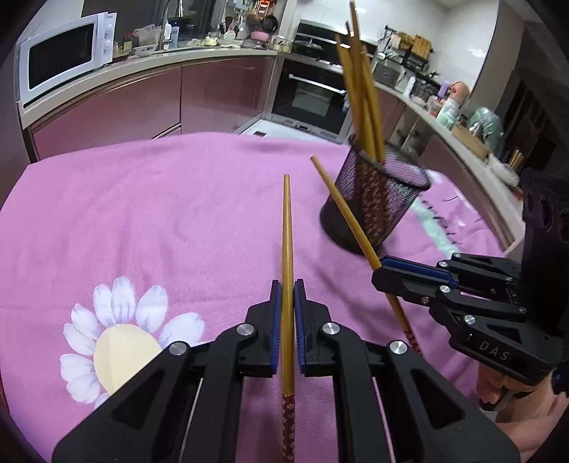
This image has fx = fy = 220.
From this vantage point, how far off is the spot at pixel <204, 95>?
0.964 meters
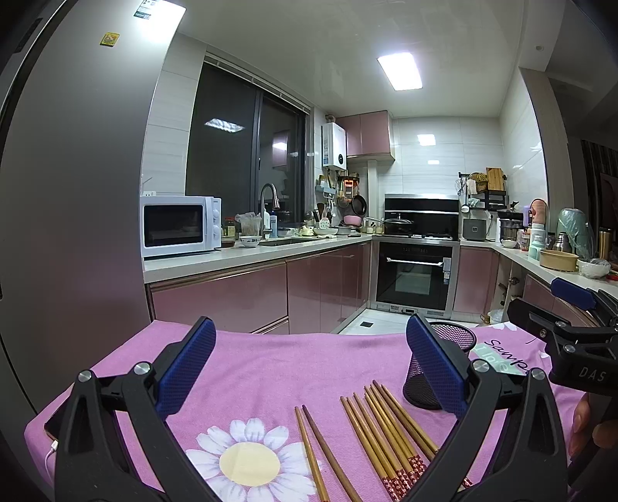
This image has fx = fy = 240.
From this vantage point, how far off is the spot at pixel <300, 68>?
1.595 meters
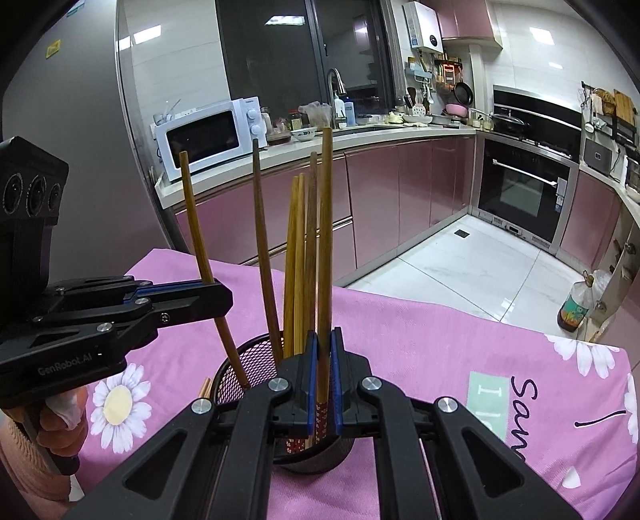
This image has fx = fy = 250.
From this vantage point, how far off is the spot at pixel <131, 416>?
0.184 meters
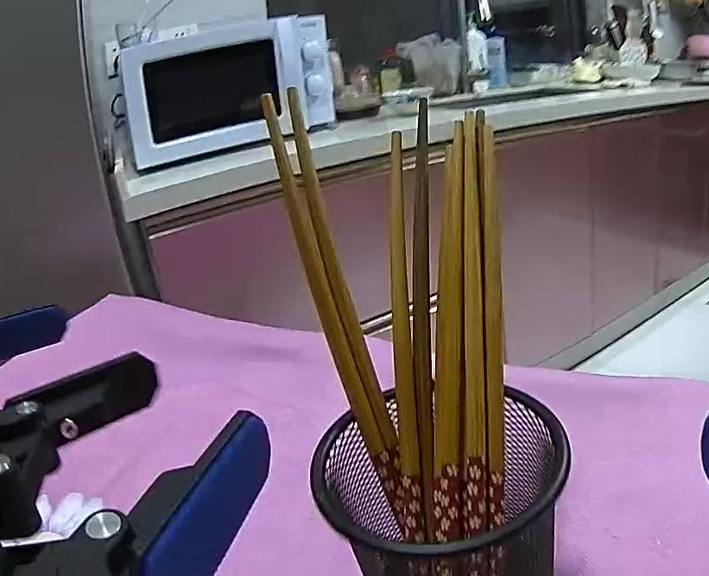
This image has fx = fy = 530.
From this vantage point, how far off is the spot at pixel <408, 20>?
1.550 meters
